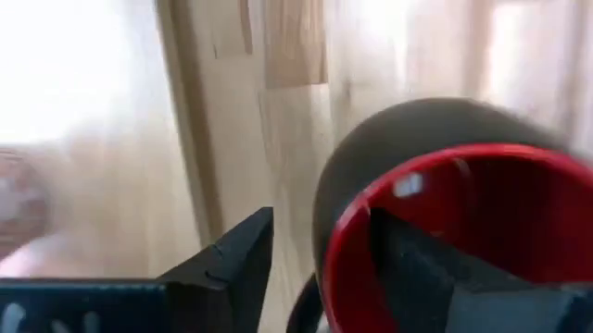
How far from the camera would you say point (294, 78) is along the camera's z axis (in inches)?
7.16

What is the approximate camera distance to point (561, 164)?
7.3cm

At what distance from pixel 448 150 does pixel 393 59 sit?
0.364ft

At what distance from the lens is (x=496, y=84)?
0.533 ft

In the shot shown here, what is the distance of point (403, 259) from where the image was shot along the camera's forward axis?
0.263 ft

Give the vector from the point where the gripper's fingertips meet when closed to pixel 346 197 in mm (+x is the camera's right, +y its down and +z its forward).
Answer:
(4, -11, -20)

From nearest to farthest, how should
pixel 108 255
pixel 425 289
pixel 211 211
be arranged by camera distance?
pixel 425 289 < pixel 108 255 < pixel 211 211

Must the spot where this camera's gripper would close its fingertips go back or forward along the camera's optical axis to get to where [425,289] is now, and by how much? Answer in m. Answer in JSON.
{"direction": "back", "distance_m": 0.040}

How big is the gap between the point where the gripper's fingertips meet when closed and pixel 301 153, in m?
0.088

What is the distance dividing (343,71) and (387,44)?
0.093ft

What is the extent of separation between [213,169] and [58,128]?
0.293 ft

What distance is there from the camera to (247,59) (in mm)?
184

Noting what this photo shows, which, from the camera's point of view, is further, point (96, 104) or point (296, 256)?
point (296, 256)

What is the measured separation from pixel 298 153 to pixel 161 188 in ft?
0.272

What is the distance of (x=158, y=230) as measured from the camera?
17.1 cm

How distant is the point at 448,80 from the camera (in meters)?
0.166

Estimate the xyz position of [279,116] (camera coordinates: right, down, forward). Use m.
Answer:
(-0.012, -0.033, 0.189)

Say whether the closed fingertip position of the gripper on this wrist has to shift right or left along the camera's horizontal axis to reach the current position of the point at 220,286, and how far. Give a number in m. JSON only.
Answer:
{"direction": "left", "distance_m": 0.025}

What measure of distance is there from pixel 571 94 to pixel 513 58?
0.035m

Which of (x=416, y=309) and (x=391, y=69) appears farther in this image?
(x=391, y=69)

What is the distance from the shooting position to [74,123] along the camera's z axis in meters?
0.165

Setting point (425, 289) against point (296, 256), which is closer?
point (425, 289)

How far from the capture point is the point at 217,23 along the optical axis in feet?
0.598

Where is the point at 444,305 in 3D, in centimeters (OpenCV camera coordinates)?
(3.1, 2.9, 6.3)

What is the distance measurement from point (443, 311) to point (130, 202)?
166 millimetres

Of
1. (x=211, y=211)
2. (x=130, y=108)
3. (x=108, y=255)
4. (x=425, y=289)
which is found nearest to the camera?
(x=425, y=289)

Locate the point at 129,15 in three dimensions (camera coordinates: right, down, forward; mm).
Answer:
(-83, -76, 145)
